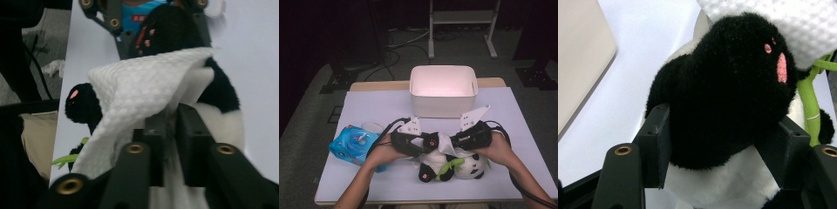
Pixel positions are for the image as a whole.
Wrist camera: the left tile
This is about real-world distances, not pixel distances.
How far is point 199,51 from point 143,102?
0.204ft

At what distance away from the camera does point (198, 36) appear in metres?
0.131

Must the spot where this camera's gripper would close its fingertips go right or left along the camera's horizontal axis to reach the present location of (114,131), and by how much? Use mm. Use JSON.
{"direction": "left", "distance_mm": 27}

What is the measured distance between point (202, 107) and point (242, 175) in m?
0.069

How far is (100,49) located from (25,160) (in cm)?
22.6

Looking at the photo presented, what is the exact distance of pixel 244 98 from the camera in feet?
0.871

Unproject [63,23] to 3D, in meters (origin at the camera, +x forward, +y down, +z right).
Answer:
(1.428, -0.604, -0.563)

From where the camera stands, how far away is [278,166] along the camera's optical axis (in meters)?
0.215

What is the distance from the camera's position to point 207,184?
7.1 centimetres

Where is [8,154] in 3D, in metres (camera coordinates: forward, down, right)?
(0.318, 0.081, -0.213)

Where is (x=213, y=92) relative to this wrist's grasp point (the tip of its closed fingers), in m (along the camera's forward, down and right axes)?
(0.019, -0.015, 0.037)

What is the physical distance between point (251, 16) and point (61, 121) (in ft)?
1.288

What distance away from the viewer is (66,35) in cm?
135.9

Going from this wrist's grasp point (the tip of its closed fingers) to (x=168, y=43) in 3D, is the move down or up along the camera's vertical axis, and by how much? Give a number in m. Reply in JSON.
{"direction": "up", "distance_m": 0.050}

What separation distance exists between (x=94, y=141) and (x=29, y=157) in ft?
0.989

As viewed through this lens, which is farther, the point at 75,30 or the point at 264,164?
the point at 75,30

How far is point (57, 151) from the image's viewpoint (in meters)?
0.237

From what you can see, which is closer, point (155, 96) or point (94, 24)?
point (155, 96)

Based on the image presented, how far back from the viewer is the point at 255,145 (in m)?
0.229

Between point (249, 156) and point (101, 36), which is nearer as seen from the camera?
point (249, 156)

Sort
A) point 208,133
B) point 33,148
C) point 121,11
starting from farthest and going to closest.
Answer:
point 33,148 > point 121,11 > point 208,133

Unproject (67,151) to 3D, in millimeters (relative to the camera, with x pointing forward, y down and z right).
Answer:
(236, 58, -88)

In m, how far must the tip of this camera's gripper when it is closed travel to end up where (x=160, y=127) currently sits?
0.032

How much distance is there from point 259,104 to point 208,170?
238mm

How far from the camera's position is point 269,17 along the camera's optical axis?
35.4cm

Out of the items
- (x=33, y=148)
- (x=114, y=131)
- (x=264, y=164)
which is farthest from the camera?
(x=33, y=148)

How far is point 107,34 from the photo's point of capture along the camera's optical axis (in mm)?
343
